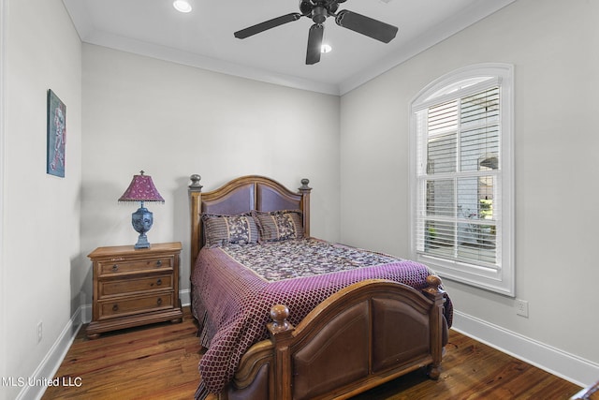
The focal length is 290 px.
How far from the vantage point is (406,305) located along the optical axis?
1.86 meters

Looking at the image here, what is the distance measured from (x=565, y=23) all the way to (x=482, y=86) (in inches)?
24.1

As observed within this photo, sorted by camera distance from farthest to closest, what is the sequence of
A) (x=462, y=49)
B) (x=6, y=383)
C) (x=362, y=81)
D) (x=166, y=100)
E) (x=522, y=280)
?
(x=362, y=81) > (x=166, y=100) > (x=462, y=49) > (x=522, y=280) > (x=6, y=383)

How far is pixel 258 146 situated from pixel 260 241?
131 cm

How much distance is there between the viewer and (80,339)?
2537mm

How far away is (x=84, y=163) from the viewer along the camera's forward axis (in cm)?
294

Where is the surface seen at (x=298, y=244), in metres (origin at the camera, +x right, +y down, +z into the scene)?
(-0.02, 0.48, 3.12)

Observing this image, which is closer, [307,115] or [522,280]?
[522,280]

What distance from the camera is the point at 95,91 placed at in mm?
2977

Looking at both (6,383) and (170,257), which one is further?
(170,257)

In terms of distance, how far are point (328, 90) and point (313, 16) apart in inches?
94.7

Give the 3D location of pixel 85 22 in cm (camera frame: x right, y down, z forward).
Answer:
(-201, -166, 272)

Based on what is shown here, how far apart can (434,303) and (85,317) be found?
3.23 m

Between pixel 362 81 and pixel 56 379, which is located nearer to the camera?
pixel 56 379

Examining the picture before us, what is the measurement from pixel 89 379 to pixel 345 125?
3.93 meters

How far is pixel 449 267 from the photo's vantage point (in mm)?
2816

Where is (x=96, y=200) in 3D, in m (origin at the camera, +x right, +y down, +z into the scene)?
(-2.09, 0.01, 2.98)

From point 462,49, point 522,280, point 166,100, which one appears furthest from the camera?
point 166,100

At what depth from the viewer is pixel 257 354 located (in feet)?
4.64

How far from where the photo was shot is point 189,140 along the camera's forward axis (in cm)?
342

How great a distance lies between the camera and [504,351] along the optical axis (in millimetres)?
2332

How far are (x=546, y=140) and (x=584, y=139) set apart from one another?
0.70ft

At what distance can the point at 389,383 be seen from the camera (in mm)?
1944
